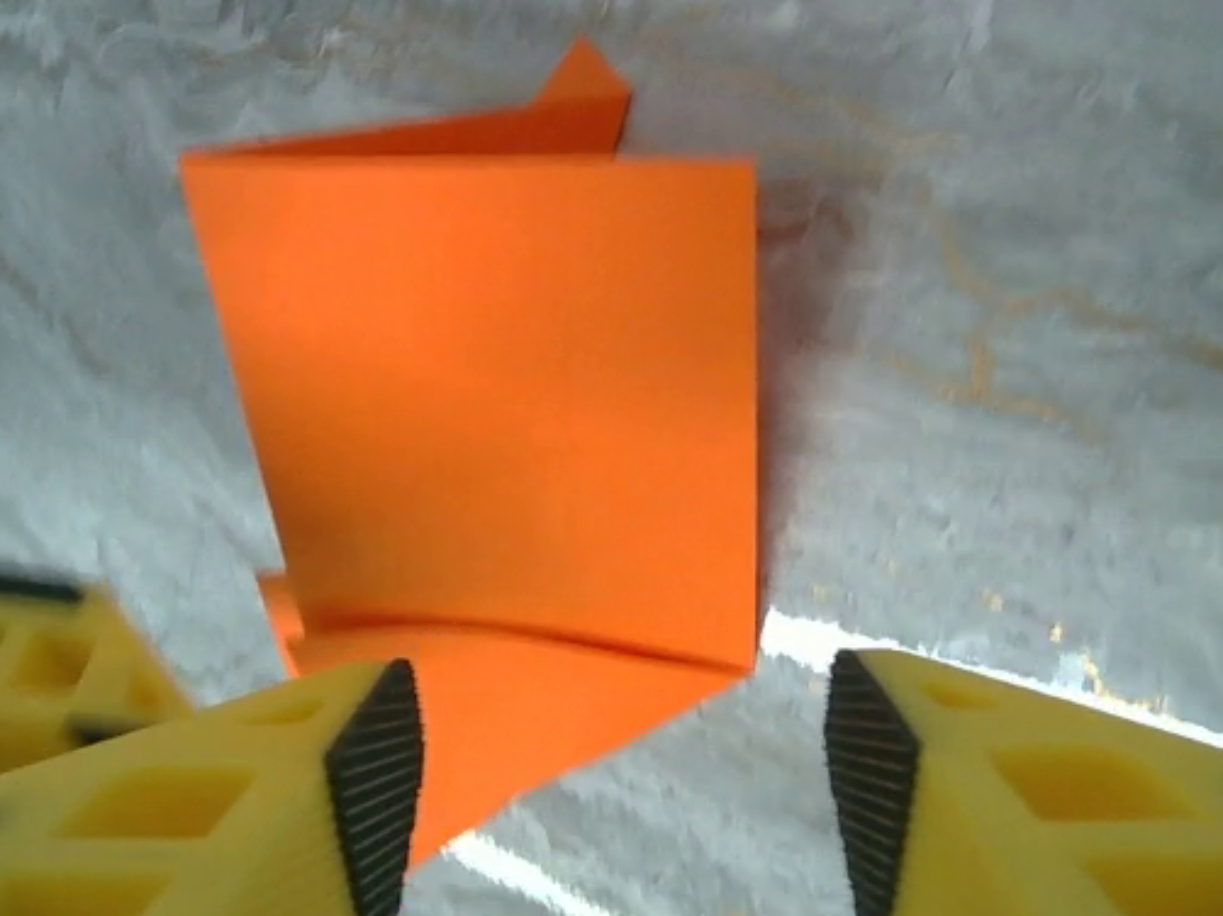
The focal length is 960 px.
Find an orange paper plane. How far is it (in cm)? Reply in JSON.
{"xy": [488, 320], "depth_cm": 15.1}
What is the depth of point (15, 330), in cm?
34.8
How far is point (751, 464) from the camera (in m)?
0.152
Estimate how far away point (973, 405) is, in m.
0.143
